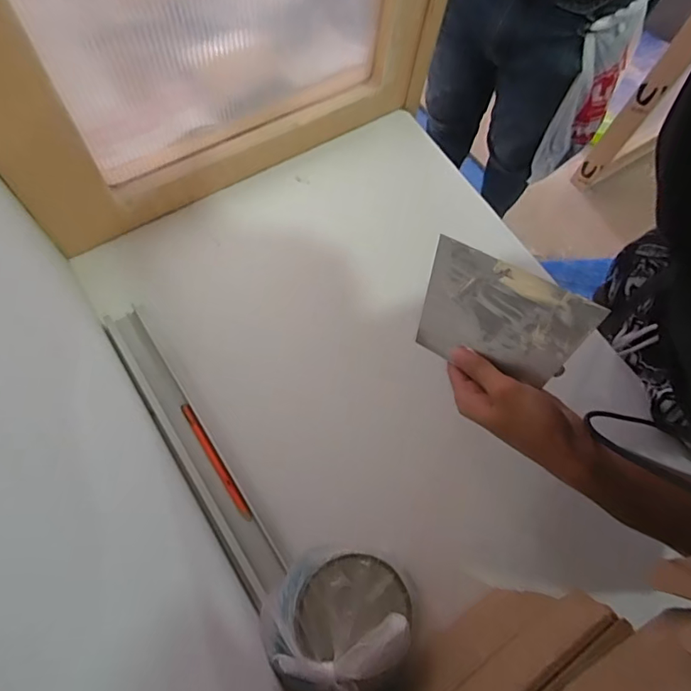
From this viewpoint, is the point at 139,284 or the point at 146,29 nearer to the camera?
the point at 139,284

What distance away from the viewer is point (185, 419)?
0.53 m

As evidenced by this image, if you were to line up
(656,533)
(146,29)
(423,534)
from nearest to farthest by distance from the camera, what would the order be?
(656,533), (423,534), (146,29)

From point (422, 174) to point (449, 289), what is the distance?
31.0 cm

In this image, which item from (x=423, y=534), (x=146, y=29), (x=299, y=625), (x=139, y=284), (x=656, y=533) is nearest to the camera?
(x=299, y=625)

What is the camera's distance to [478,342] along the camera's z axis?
42.8cm

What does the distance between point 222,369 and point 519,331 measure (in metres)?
0.33

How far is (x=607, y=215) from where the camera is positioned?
1.71m

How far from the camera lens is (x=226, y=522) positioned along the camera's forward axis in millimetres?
474

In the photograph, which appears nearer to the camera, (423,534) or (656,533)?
(656,533)

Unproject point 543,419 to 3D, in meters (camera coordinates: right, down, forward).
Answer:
(0.151, 0.057, 0.377)

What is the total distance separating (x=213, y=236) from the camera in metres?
0.62

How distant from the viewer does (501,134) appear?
112.5cm

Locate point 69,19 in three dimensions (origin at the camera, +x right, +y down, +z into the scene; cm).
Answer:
(-36.9, -43.6, 66.1)

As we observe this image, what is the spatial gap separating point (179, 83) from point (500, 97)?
722mm

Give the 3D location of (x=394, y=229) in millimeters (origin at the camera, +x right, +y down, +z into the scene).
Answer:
(66, -157, 669)

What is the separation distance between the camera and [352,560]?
373mm

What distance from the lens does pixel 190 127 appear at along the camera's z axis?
1.998 ft

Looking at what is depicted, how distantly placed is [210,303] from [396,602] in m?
0.39

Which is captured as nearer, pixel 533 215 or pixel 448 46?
pixel 448 46

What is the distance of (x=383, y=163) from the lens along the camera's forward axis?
0.68 metres

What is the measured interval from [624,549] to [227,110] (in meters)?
0.69

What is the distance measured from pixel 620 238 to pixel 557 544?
1.48m
